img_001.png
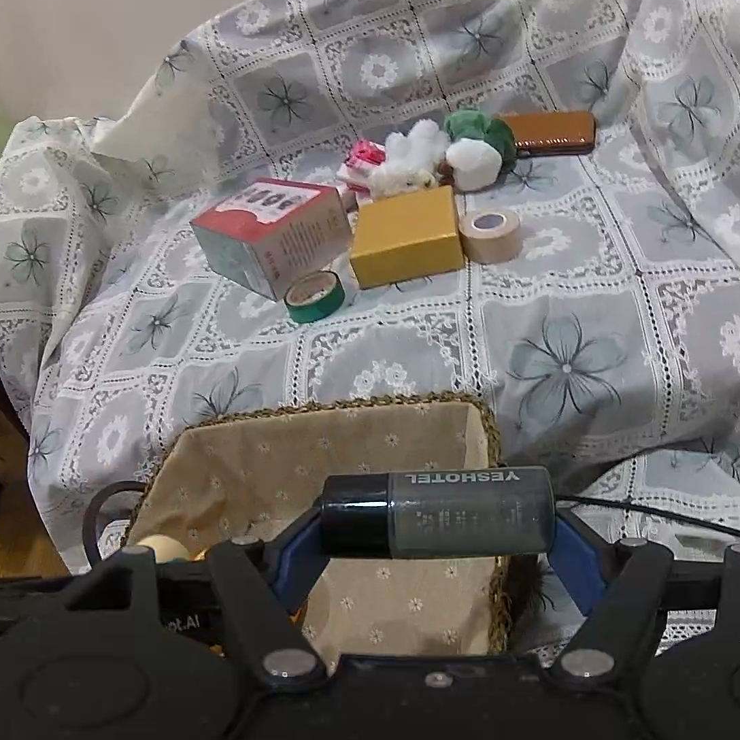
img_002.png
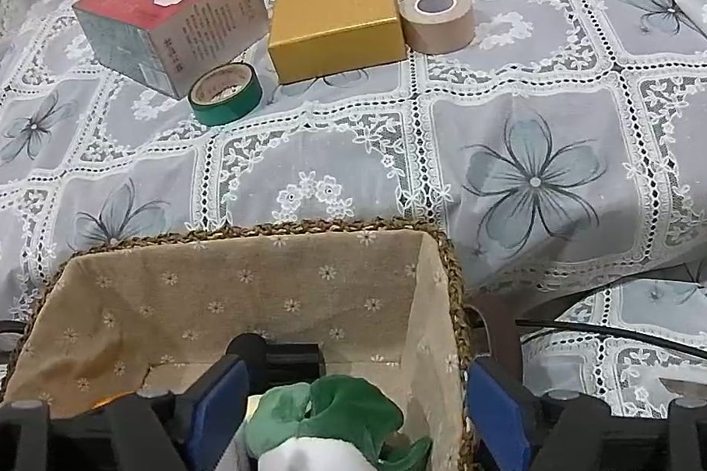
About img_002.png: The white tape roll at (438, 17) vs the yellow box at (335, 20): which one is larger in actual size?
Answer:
yellow box
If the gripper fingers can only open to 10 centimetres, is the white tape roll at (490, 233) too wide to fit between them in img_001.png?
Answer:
no
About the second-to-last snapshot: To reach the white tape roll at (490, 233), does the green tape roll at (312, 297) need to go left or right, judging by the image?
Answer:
right
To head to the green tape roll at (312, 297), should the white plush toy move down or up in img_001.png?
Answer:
down
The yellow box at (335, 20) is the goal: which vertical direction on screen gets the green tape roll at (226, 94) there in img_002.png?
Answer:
up
